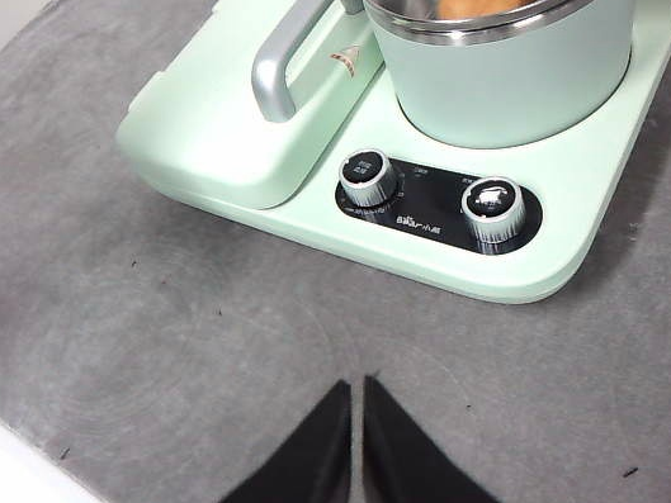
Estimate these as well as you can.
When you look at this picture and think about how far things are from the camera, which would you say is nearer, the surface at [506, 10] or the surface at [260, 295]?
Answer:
surface at [506, 10]
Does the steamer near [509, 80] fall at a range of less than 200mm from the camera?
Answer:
no
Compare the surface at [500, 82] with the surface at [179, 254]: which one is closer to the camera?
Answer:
surface at [500, 82]
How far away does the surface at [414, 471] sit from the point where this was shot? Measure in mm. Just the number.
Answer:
82
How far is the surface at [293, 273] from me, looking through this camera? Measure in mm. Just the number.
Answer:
430
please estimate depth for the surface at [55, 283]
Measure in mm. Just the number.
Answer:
515
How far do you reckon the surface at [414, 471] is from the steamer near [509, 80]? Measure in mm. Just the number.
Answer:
273
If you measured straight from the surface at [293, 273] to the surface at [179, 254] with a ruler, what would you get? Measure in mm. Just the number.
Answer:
113
